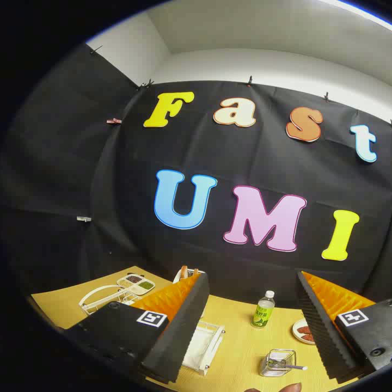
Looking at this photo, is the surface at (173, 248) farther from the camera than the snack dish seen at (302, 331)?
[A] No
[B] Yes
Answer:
[B]
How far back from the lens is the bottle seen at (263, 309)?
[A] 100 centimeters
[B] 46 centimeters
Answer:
[B]
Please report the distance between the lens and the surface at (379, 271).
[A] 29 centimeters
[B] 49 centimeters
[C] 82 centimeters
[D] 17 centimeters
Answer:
[B]
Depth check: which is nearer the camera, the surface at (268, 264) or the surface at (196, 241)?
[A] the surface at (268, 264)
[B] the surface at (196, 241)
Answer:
[A]
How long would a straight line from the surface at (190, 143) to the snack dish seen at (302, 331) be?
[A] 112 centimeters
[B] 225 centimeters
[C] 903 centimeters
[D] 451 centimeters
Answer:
[A]
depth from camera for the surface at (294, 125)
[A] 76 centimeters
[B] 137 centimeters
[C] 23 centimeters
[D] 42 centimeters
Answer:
[A]
